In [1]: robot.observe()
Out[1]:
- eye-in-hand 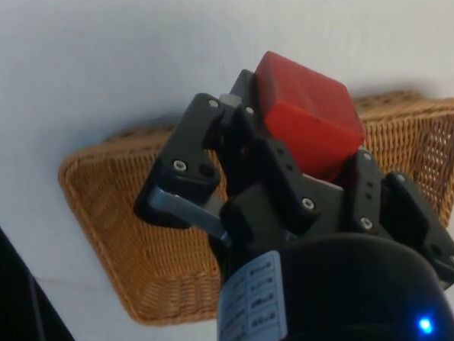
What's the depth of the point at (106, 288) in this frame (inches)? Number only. 25.8
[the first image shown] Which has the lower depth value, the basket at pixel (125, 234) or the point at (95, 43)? point at (95, 43)
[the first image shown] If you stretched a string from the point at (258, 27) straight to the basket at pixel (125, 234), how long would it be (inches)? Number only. 11.2
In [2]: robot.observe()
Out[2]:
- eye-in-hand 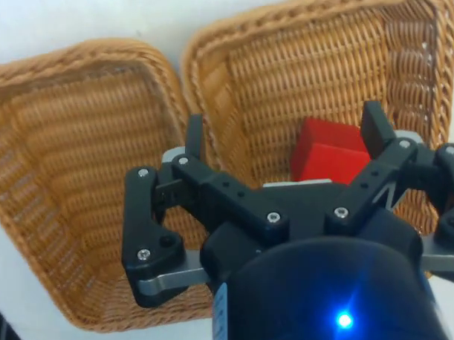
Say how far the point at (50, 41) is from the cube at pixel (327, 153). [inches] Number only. 9.7
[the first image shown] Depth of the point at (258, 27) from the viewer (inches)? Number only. 16.4
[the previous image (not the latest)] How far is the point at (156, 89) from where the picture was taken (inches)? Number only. 17.8
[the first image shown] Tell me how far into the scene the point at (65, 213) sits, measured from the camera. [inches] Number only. 21.9
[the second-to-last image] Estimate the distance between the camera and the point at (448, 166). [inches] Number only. 18.6
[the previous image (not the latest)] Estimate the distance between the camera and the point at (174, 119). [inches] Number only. 18.7
